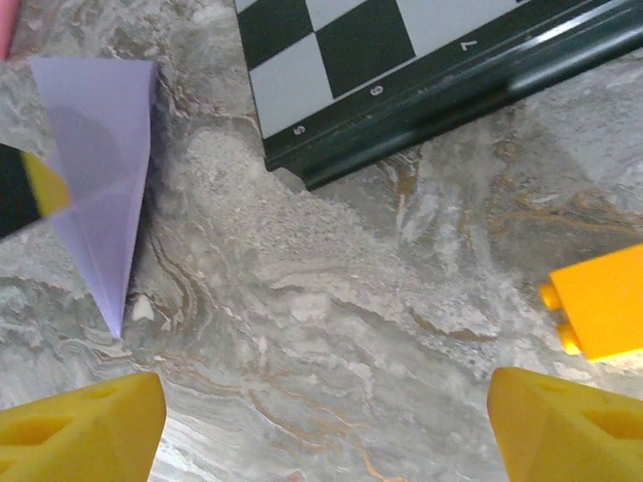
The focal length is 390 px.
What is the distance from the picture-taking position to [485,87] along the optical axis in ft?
0.551

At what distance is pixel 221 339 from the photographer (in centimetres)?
23.8

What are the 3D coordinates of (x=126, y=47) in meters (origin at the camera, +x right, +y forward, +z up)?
(-0.167, 0.330, 0.165)

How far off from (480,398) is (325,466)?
86 millimetres

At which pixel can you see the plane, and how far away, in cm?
(101, 171), 29.0 cm

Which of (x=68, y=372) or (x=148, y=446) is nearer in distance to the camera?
(x=148, y=446)

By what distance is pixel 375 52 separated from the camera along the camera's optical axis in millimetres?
171

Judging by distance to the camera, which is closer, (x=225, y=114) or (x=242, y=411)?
(x=242, y=411)

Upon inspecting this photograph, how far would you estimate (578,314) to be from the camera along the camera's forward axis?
131 millimetres

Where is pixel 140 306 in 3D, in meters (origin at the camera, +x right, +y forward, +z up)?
(-0.129, 0.275, -0.046)

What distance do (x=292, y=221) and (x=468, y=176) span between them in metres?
0.098

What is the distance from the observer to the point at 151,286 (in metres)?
0.272

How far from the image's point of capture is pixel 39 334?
12.82 inches

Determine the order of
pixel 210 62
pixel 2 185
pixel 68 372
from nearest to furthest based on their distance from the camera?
pixel 2 185 < pixel 210 62 < pixel 68 372

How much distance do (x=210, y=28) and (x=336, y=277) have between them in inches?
8.28

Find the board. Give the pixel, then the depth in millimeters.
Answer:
(402, 51), 165 millimeters

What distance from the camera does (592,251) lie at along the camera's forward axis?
6.22 inches

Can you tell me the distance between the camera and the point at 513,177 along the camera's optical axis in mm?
176

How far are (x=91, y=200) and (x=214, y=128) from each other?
10.7 cm
